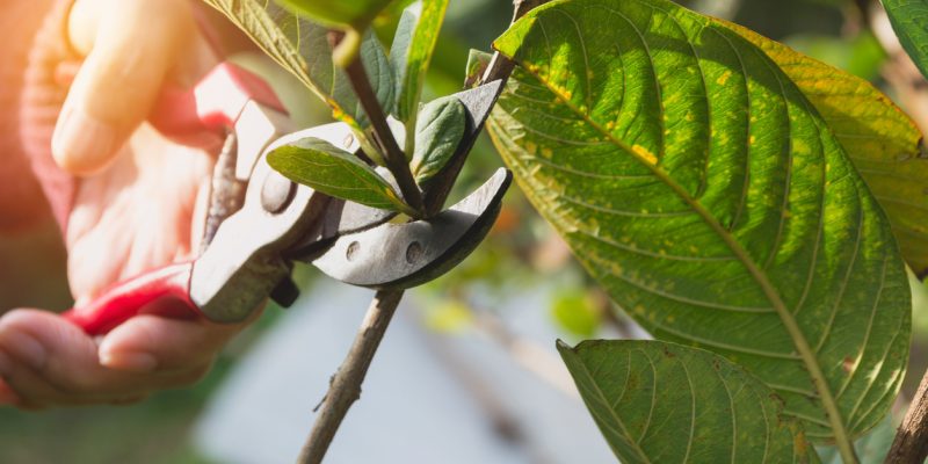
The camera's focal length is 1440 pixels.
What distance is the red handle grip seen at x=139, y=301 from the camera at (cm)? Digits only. 48.6
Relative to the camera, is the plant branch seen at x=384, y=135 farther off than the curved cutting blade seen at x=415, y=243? no
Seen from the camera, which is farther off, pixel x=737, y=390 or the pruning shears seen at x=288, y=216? pruning shears seen at x=288, y=216
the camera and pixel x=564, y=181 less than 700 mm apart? yes
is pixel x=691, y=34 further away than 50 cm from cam no
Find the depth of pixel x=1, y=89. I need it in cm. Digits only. 53.8
